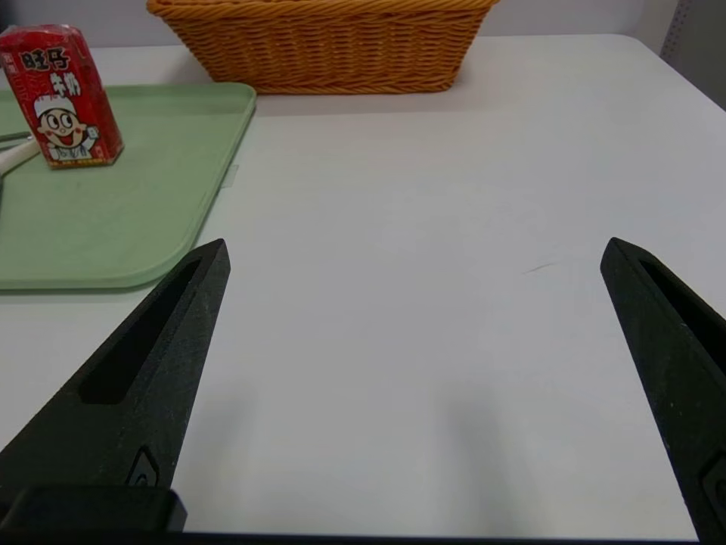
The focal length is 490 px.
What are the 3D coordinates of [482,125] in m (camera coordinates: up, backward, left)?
(0.121, -0.403, -0.098)

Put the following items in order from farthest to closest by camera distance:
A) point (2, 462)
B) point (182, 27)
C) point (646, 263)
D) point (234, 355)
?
point (182, 27) > point (234, 355) > point (646, 263) > point (2, 462)

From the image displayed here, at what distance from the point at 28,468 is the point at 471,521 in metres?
0.15

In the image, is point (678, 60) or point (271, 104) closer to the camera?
point (271, 104)

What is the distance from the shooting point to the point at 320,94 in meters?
0.46

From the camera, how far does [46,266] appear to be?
0.29 meters

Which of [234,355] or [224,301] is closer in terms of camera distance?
[234,355]

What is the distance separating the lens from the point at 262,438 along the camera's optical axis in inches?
7.92

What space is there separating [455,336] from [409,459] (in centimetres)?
6.8

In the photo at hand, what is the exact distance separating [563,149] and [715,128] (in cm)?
13.2

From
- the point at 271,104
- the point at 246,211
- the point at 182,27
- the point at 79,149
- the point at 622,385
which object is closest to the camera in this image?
the point at 622,385

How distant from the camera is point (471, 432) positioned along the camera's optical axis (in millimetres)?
199

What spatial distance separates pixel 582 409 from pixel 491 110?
0.30 metres

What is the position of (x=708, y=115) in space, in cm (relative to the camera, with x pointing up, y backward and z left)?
(13.1, -40.2, -28.8)

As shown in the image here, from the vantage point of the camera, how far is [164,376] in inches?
3.23

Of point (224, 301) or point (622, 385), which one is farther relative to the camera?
point (224, 301)

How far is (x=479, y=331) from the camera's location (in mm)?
239

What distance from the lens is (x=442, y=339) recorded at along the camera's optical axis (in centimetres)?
23.6

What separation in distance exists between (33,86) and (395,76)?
27.9cm

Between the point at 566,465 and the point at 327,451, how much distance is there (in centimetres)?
9.3

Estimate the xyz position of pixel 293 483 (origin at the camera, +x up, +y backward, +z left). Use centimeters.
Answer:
(-8.0, -18.7, 2.7)

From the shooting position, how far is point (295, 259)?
0.29 meters

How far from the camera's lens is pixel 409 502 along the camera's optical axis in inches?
7.06
